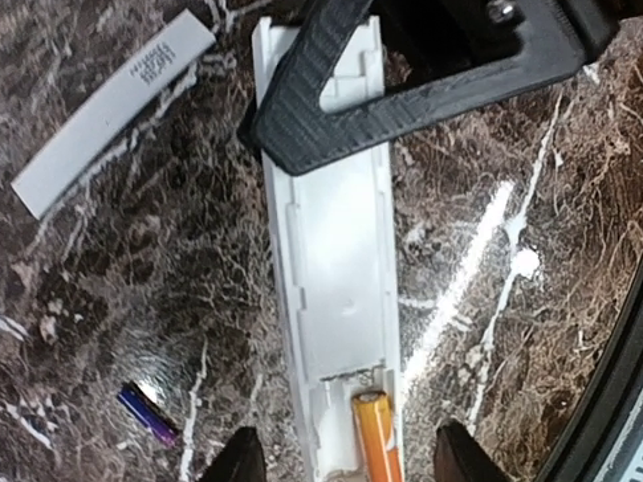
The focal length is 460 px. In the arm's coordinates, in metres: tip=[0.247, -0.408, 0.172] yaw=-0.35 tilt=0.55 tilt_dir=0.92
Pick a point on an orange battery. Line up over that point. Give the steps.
Orange battery: at (373, 411)
Going straight down, the gripper lands at: (334, 409)
Offset right in the picture ≈ 0.011 m
Offset up in the picture ≈ -0.001 m
Picture right, in the arm's axes = (cos(yaw), sin(yaw)) = (cos(-0.35), sin(-0.35)) = (0.939, -0.343)
Picture up, in the arm's axes = (-sin(yaw), cos(yaw)) = (0.343, 0.939)
Move = offset right × picture right + offset up × picture up = 0.011 × (0.939, -0.343) + (-0.001) × (0.343, 0.939) = (0.010, -0.005) m
Goal = tip + move = (0.247, -0.408) + (0.010, -0.005) = (0.257, -0.413) m
Length of the move = √(0.010² + (-0.005)²) = 0.011 m
Lined up to begin with (within 0.02 m)? 0.011 < 0.02, so yes
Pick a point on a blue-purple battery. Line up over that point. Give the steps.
Blue-purple battery: at (143, 408)
Going straight down, the gripper lands at: (334, 409)
Offset right in the picture ≈ -0.091 m
Offset up in the picture ≈ -0.046 m
Picture right, in the arm's axes = (cos(yaw), sin(yaw)) = (cos(-0.35), sin(-0.35)) = (0.939, -0.343)
Picture up, in the arm's axes = (-sin(yaw), cos(yaw)) = (0.343, 0.939)
Move = offset right × picture right + offset up × picture up = -0.091 × (0.939, -0.343) + (-0.046) × (0.343, 0.939) = (-0.101, -0.012) m
Goal = tip + move = (0.247, -0.408) + (-0.101, -0.012) = (0.146, -0.420) m
Length of the move = √((-0.101)² + (-0.012)²) = 0.102 m
Lined up to begin with (within 0.02 m)? 0.102 ≥ 0.02, so no
